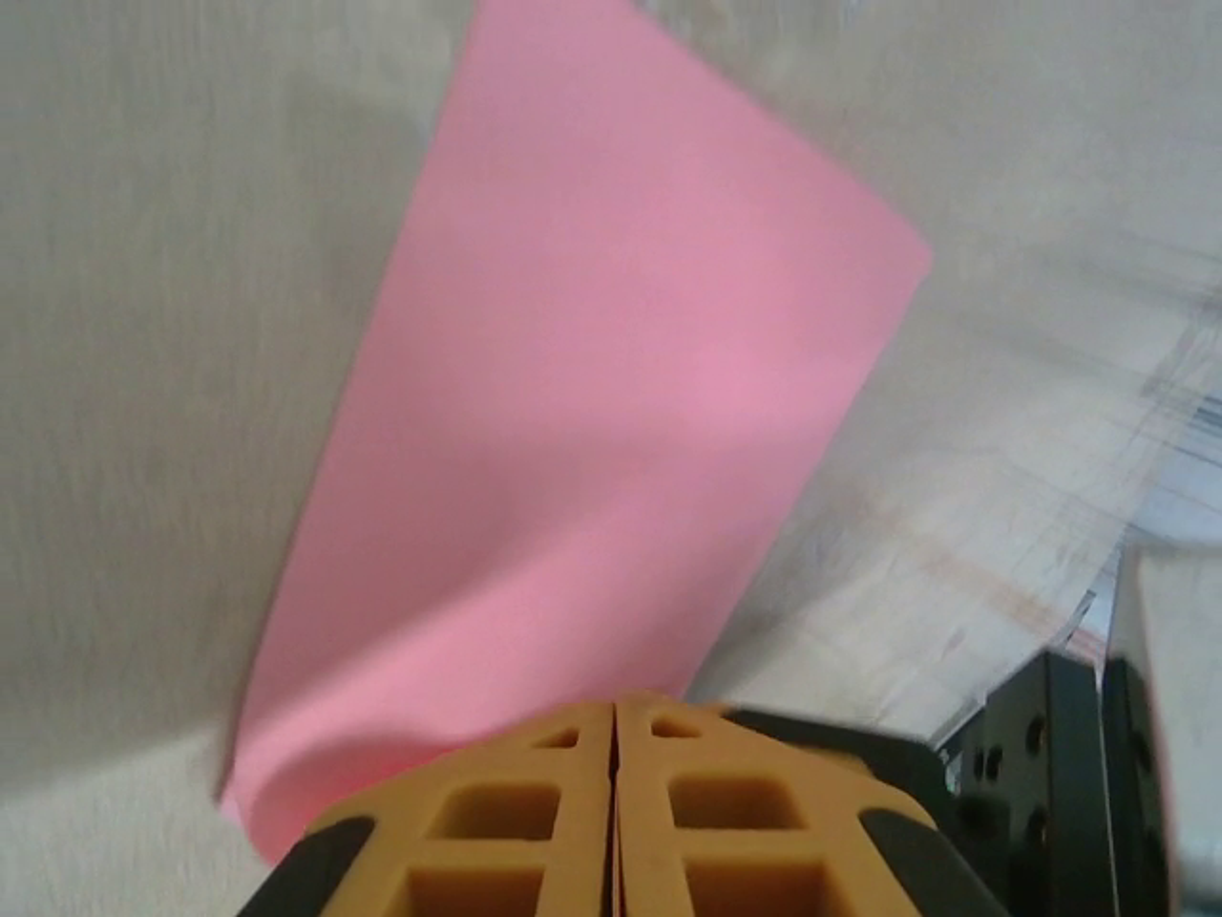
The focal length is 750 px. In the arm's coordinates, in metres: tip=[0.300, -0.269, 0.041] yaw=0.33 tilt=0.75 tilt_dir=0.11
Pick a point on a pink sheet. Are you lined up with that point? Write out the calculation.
Pink sheet: pixel (642, 300)
Going straight down, the gripper lands at: (495, 615)
Offset right in the image ~ 0.026 m
Offset up in the image ~ 0.042 m
Image right, in the arm's axes = (cos(yaw), sin(yaw)) = (cos(0.33), sin(0.33)) = (0.946, 0.324)
Image up, in the arm's axes = (-sin(yaw), cos(yaw)) = (-0.324, 0.946)
Move = offset right * image right + offset up * image up = 0.026 * (0.946, 0.324) + 0.042 * (-0.324, 0.946) = (0.011, 0.048) m
New position = tip + move = (0.300, -0.269) + (0.011, 0.048) = (0.311, -0.221) m
Distance to move = sqrt(0.011**2 + 0.048**2) = 0.049 m
Lined up (within 0.02 m)? 0.049 >= 0.02, so no
